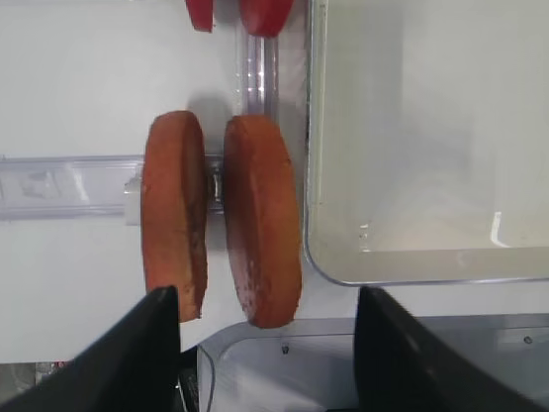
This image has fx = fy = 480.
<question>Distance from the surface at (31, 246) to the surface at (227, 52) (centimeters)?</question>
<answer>~15.6cm</answer>
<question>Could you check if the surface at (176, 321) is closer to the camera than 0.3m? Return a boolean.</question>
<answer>True</answer>
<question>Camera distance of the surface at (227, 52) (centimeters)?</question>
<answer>About 25.2cm.</answer>
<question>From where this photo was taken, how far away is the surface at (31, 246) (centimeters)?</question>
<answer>I'd say 27.8cm.</answer>
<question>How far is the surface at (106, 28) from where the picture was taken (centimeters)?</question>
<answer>The depth is 24.5cm.</answer>
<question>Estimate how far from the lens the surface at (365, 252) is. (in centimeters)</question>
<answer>Roughly 29.2cm.</answer>
